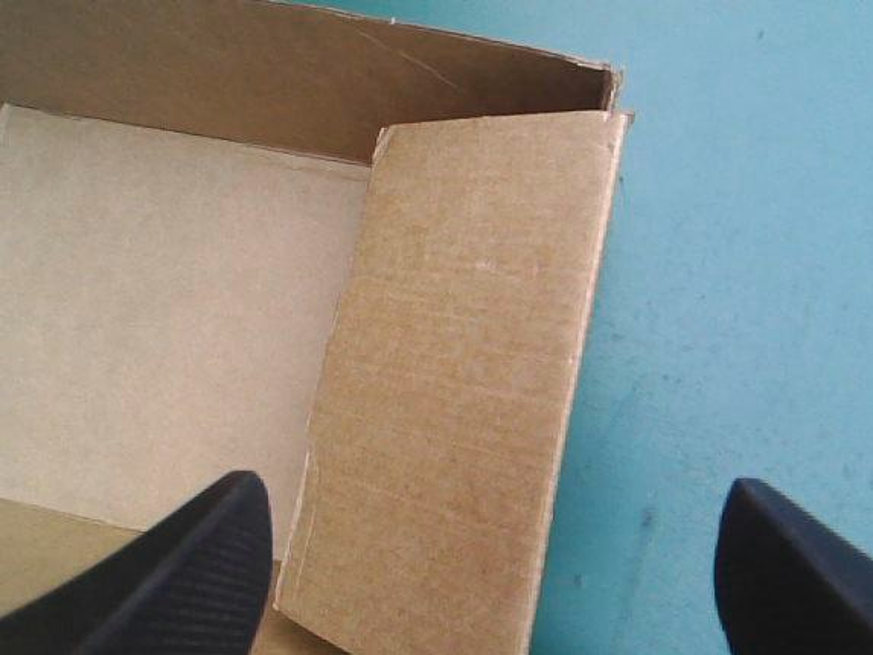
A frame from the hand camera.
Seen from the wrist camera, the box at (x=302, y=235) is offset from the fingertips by 0.084 m left.
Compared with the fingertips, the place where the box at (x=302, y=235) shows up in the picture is higher.
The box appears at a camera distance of 0.339 m.
